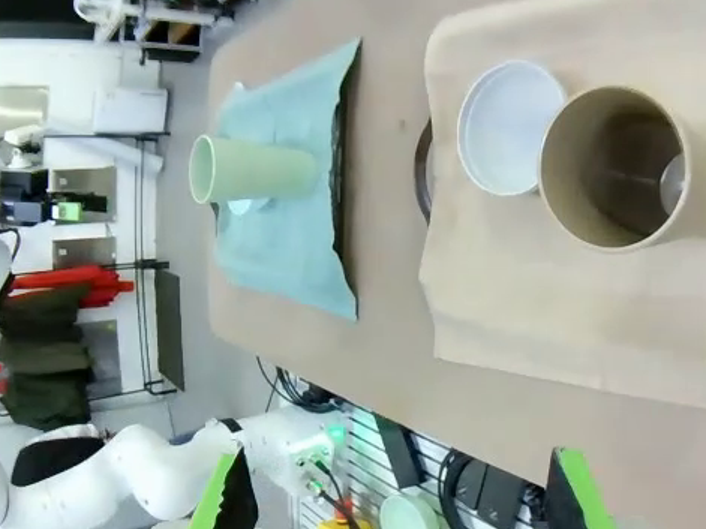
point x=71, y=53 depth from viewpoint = 3385mm.
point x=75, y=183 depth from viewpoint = 3616mm.
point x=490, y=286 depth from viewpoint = 499mm.
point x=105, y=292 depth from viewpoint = 3723mm.
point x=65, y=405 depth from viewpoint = 3471mm.
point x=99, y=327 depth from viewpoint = 3792mm.
